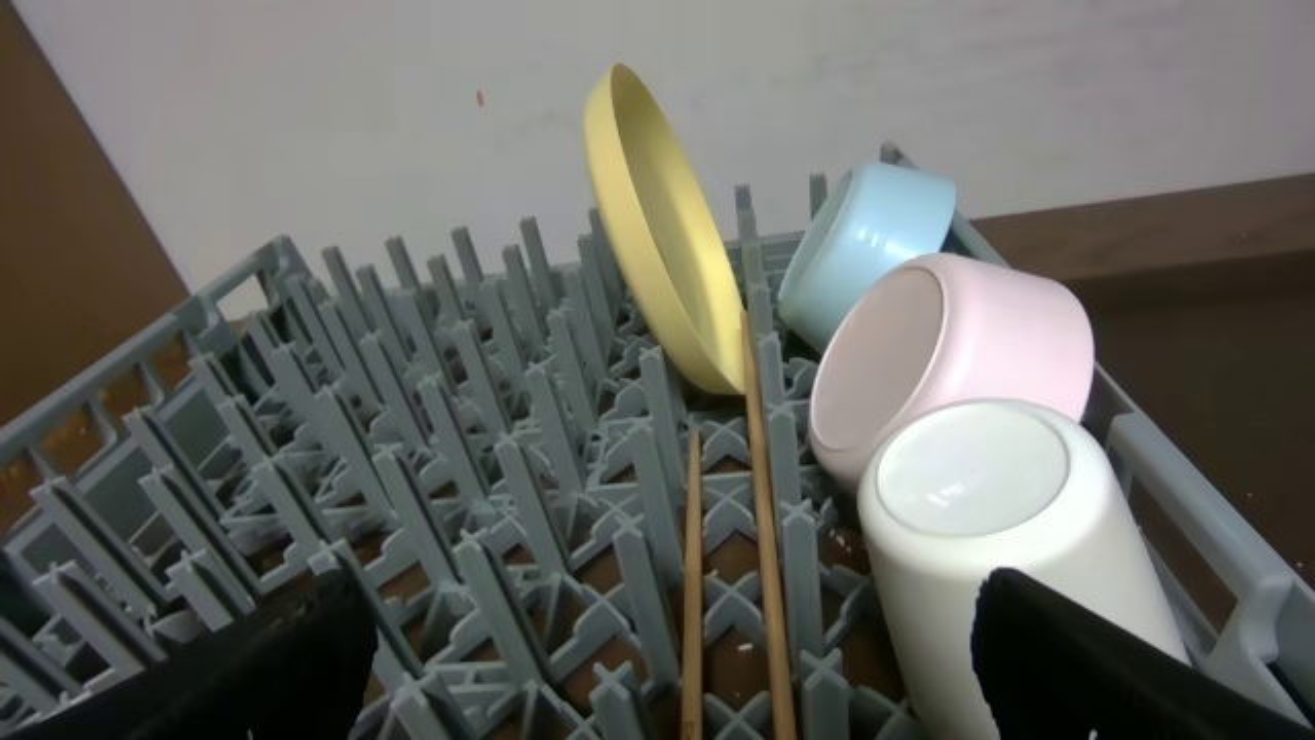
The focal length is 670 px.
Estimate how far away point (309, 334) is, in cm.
51.9
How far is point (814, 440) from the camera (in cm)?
27.1
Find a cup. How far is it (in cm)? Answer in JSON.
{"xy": [1009, 523], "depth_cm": 13.9}
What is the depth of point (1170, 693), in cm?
6.1
